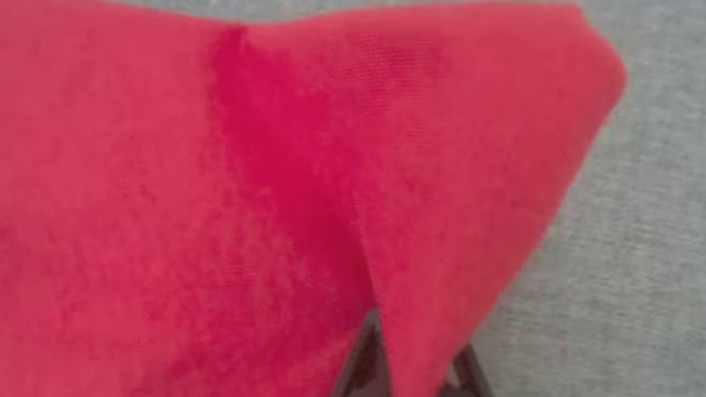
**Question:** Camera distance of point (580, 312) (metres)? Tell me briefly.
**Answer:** From the viewpoint of this photo, point (580, 312) is 0.105 m away.

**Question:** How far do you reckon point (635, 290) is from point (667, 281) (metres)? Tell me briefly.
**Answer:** The estimated distance from point (667, 281) to point (635, 290) is 0.007 m.

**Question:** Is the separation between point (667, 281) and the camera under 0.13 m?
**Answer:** Yes

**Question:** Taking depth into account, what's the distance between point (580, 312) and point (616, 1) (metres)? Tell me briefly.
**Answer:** The segment joining point (580, 312) and point (616, 1) has a length of 0.069 m.

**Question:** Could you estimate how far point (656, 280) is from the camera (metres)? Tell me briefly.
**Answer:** Relative to the camera, point (656, 280) sits at a depth of 0.104 m.

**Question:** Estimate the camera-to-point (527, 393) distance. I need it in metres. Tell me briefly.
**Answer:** The distance between the lens and point (527, 393) is 0.103 m.

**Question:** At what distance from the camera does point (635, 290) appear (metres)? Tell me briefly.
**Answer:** Seen from the camera, point (635, 290) lies at a depth of 0.104 m.

